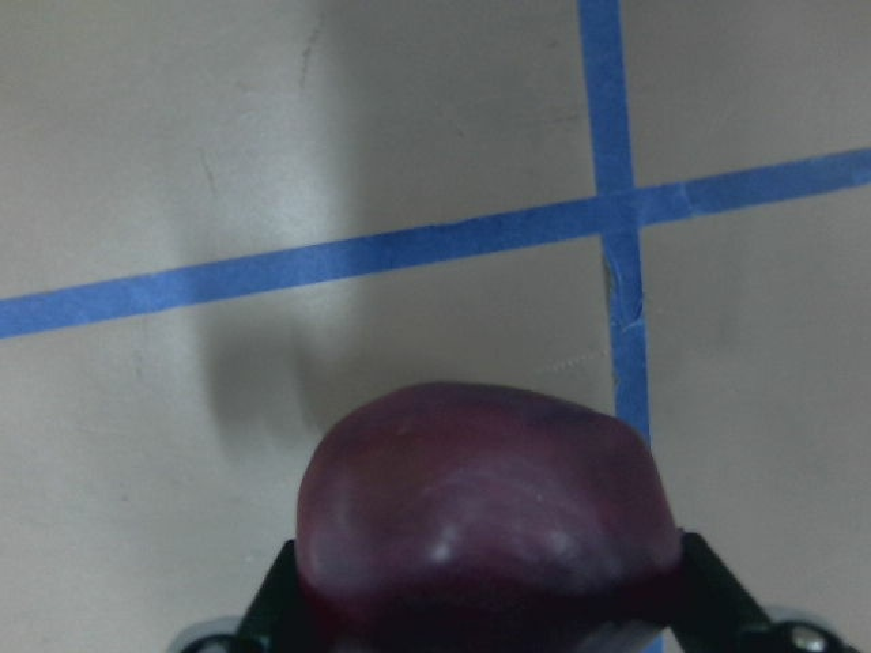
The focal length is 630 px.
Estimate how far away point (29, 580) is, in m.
0.181
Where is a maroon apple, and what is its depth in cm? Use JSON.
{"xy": [477, 517], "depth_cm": 13.2}
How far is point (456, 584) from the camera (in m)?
0.131
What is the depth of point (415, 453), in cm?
13.7
